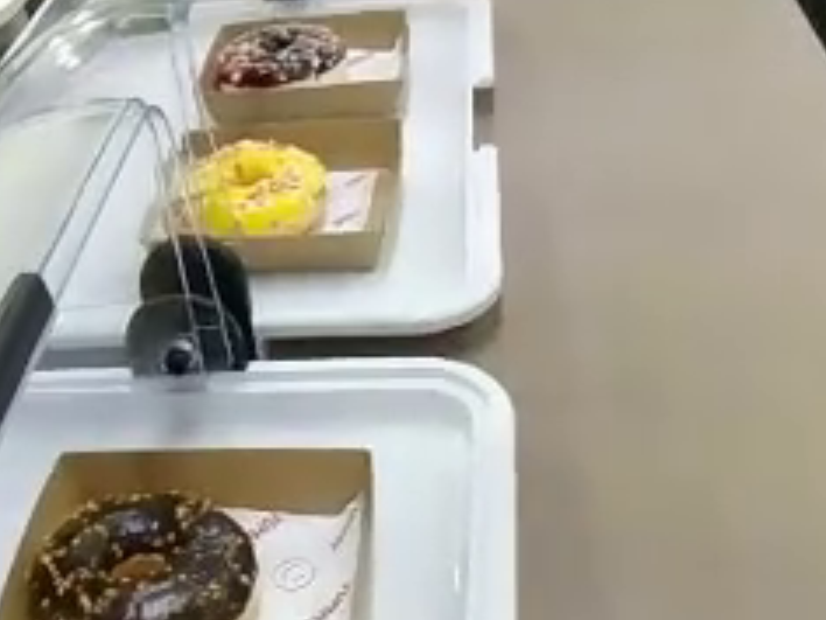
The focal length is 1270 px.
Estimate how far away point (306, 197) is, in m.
0.72
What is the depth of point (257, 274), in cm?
70.2
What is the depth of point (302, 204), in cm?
72.0
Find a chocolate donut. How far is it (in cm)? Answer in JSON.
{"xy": [141, 583], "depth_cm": 49.2}
